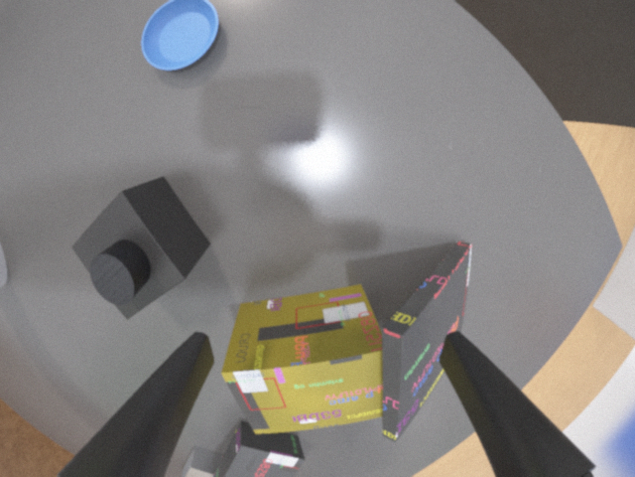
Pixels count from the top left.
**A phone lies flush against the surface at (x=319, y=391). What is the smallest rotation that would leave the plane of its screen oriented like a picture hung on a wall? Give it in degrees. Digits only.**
90

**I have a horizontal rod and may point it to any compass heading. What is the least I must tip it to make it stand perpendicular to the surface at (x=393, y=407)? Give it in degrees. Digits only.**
43

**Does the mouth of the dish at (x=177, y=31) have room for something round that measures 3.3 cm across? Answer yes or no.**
Yes

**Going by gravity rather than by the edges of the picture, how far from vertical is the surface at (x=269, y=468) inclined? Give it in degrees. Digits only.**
71

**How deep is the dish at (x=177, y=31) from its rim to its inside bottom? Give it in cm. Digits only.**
1.1

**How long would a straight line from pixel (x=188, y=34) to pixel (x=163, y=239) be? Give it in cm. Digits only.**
13.6

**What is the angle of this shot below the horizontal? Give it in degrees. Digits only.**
70

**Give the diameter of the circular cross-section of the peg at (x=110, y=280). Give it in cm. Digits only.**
3.0

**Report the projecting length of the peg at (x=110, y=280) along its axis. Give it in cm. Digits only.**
2.1

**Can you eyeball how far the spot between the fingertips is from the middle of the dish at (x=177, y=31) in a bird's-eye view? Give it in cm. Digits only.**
17.2

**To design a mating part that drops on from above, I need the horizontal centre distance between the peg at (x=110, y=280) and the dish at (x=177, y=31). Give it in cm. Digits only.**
14.1

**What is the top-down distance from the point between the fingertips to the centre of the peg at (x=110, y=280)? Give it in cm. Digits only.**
10.8

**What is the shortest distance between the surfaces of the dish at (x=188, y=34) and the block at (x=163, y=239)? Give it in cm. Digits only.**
7.1

